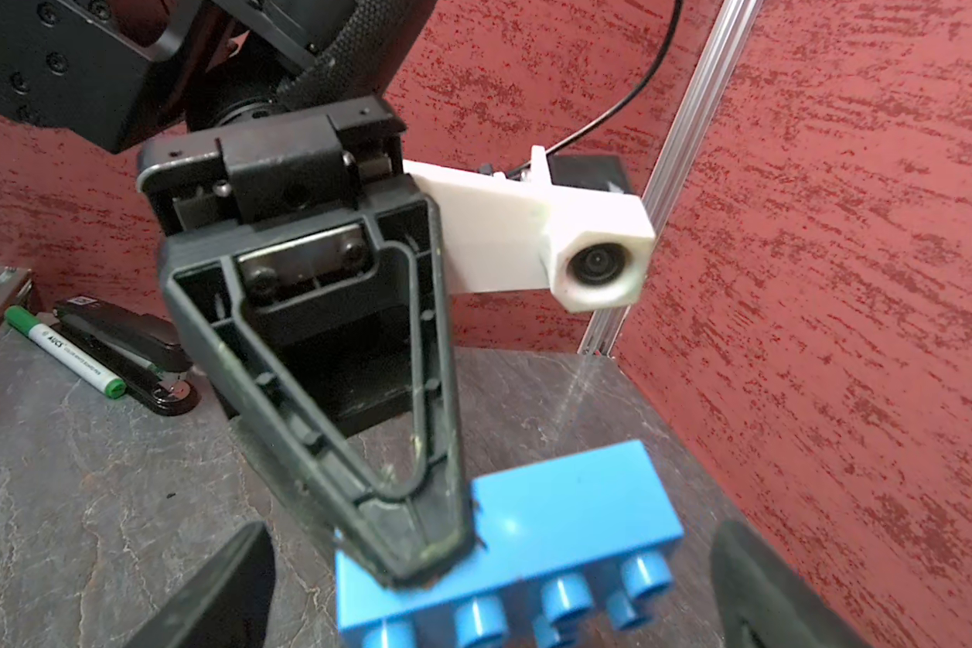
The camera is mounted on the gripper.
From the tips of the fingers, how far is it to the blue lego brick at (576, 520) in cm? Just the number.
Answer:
1.6
